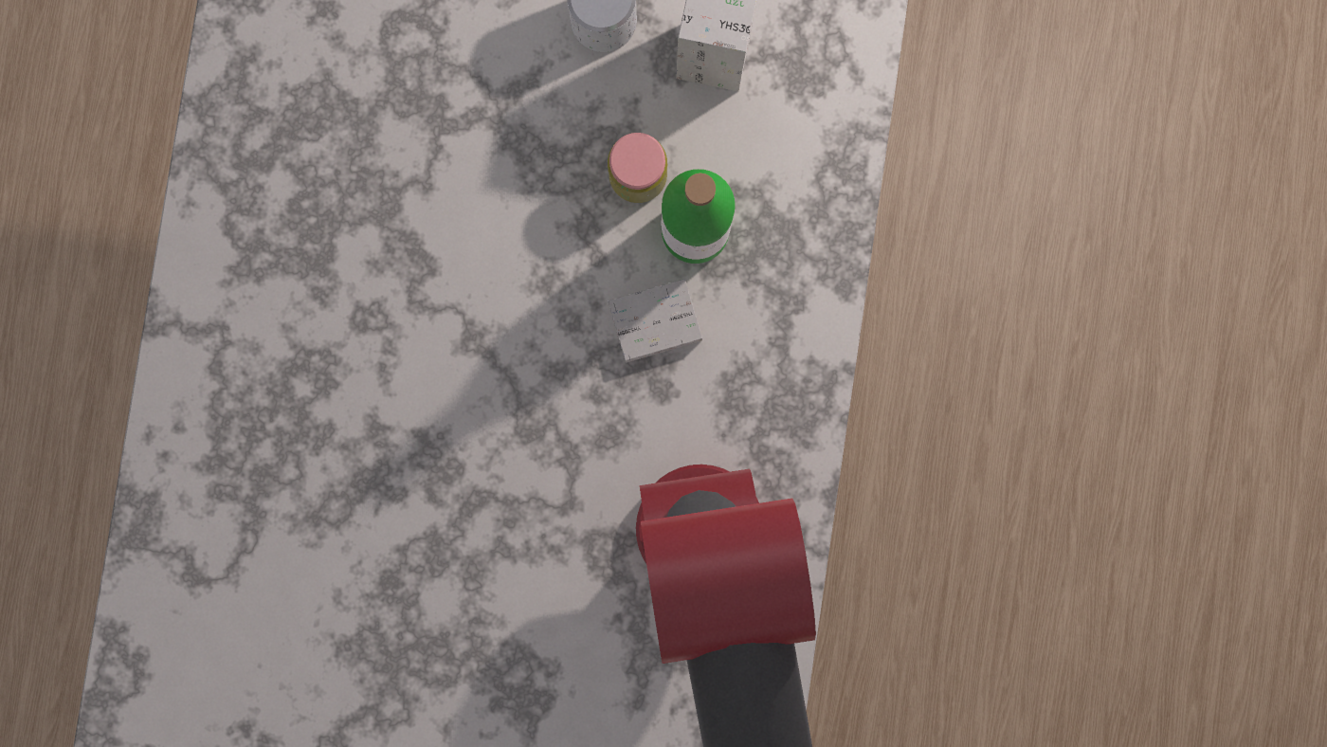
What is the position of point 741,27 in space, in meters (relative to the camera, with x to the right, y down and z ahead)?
(0.081, -0.356, 2.315)

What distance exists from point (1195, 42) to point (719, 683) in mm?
2026

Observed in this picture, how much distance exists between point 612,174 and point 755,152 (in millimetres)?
183

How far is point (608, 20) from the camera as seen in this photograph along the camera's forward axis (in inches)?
95.02

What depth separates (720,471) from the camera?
8.051ft

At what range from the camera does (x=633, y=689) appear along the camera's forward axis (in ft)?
8.109

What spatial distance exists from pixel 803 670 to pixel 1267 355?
4.013 feet

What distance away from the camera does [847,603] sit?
334.3 centimetres

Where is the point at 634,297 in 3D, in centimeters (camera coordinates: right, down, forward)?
(-3.2, -8.4, 247.5)

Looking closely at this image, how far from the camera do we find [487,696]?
8.106 feet

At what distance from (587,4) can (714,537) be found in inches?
36.56

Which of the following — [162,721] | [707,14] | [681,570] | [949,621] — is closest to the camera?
[681,570]

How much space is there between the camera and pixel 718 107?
2.518m

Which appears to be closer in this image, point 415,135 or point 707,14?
point 707,14

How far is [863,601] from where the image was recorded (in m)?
3.343

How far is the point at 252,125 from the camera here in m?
2.516

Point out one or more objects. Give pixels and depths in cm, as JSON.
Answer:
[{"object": "box", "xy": [715, 42], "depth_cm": 231.4}, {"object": "jar", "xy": [637, 168], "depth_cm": 241.2}]

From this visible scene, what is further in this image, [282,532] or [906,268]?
[906,268]
